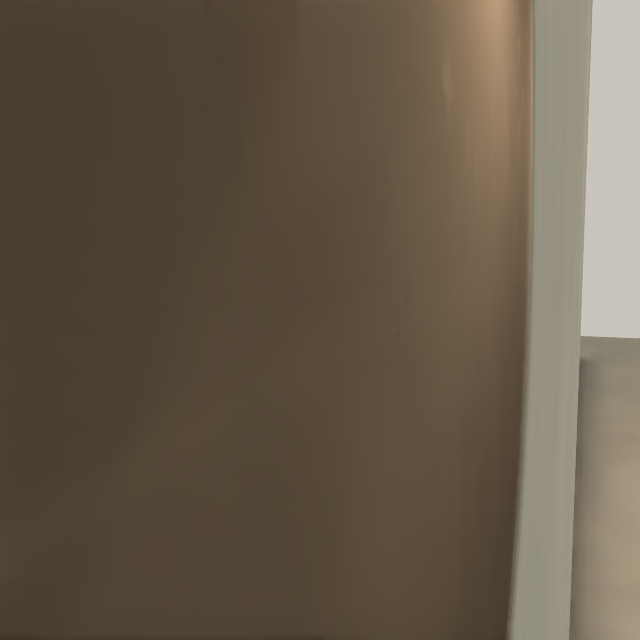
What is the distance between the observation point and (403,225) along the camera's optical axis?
226 mm

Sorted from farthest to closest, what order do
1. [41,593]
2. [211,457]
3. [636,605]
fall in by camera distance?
[636,605] → [211,457] → [41,593]

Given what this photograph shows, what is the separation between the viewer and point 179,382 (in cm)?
10.3

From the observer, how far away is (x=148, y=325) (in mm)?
95

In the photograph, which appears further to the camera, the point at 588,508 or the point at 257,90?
the point at 588,508

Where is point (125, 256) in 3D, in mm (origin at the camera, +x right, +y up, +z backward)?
(-34, 11, -90)

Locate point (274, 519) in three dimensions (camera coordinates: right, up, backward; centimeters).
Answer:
(-1.2, -5.4, -13.7)

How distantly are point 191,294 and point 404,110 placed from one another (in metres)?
0.16

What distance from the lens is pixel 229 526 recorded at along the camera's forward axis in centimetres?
11.9

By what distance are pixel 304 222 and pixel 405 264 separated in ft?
0.31

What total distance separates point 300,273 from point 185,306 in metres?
0.05

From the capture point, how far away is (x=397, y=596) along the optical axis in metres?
0.24

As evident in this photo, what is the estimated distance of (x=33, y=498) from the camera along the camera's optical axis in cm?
7.6

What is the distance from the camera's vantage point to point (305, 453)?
0.497ft

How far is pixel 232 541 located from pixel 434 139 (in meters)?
0.22

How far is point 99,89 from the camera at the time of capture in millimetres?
84

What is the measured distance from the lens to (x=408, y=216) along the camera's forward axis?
0.23 m

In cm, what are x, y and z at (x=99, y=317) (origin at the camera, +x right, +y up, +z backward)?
(-3.7, 0.0, -8.5)

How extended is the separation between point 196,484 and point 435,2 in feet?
0.86

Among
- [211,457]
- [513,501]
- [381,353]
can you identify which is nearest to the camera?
[211,457]

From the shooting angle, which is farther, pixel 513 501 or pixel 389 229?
pixel 513 501

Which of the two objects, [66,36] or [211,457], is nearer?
[66,36]

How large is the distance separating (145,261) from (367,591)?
0.17m
